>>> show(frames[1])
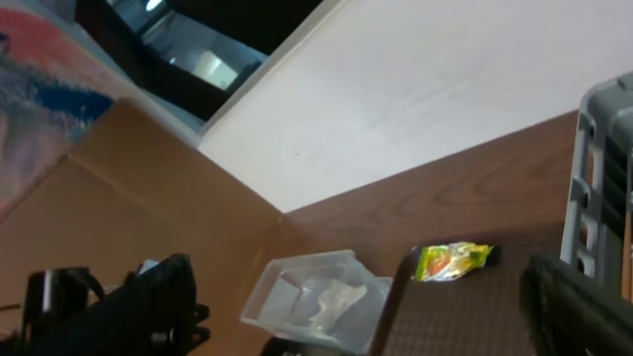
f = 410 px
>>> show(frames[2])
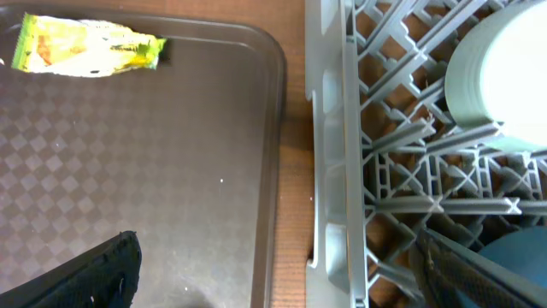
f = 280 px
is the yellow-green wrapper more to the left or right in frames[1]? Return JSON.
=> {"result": "right"}
